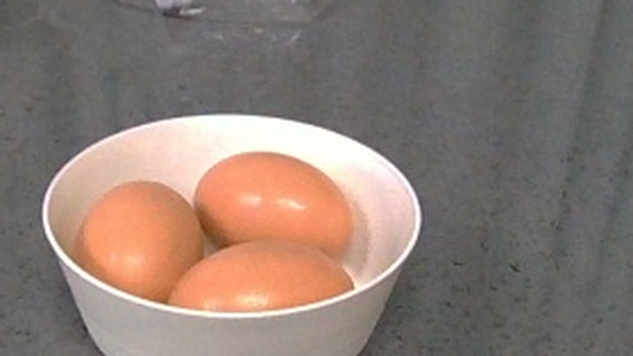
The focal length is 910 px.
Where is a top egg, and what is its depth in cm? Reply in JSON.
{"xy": [255, 193], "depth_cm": 30.7}
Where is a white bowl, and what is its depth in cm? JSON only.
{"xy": [184, 352], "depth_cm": 25.3}
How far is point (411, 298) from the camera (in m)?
0.322
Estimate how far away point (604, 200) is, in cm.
38.2
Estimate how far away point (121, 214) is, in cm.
28.8
